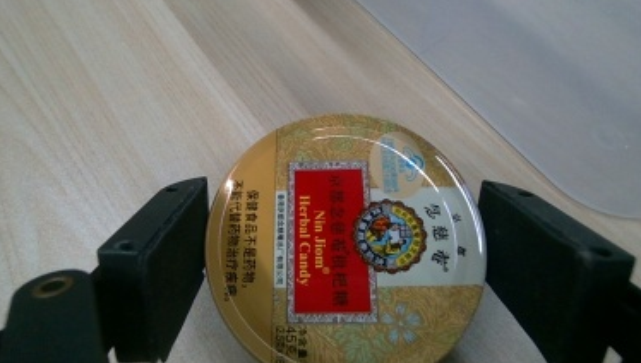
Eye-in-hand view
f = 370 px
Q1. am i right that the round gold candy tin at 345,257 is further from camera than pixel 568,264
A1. Yes.

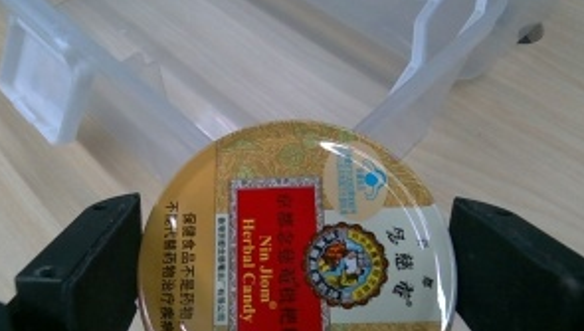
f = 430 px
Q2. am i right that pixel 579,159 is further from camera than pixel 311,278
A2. Yes.

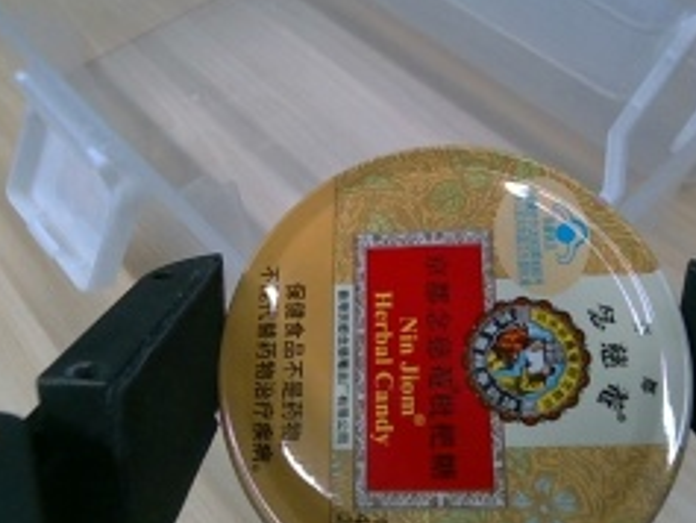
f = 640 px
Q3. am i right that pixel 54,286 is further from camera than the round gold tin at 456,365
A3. Yes.

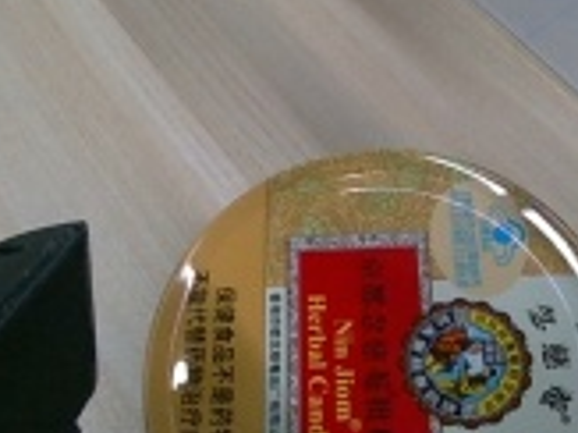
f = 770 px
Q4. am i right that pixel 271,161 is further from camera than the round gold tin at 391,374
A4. Yes.

